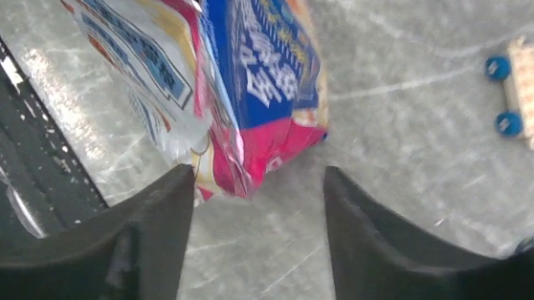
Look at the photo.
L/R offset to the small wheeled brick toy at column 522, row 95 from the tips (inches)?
Right: 10.8 inches

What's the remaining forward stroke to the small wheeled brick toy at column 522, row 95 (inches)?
9.0 inches

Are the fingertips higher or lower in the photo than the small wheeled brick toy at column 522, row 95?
Lower

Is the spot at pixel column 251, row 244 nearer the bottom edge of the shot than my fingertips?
Yes

